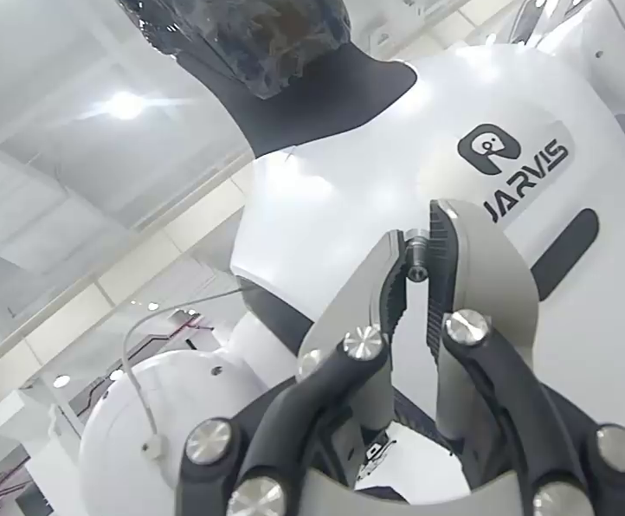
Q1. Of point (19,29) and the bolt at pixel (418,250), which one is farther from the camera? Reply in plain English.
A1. Point (19,29) is further.

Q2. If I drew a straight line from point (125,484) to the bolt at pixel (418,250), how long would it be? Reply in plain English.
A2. About 242 mm.

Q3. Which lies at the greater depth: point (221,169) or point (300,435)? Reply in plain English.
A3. Point (221,169), by depth.

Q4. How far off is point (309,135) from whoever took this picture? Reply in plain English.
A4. I'd say 298 mm.

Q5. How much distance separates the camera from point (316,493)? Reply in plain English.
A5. About 66 mm from the camera.

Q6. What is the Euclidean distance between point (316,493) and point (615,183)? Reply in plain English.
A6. approx 261 mm

